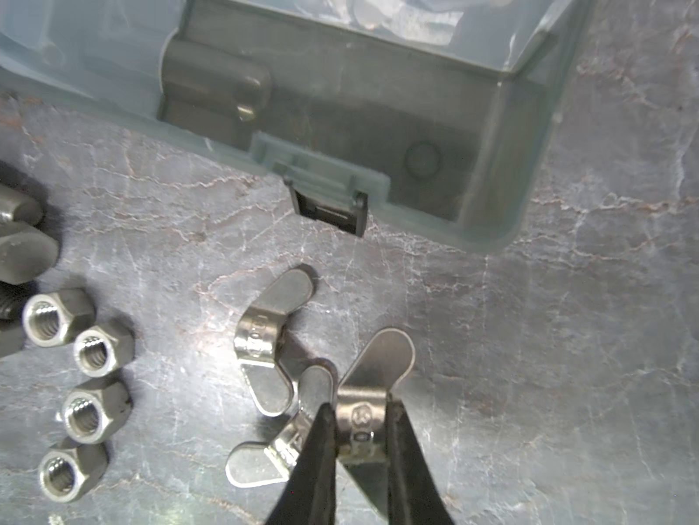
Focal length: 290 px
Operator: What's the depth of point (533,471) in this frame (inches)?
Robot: 5
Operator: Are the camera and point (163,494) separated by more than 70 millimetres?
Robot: yes
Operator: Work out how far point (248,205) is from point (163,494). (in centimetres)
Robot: 14
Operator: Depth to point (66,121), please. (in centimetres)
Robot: 15
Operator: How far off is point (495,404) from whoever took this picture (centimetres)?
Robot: 12
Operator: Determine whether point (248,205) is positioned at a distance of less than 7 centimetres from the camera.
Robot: no
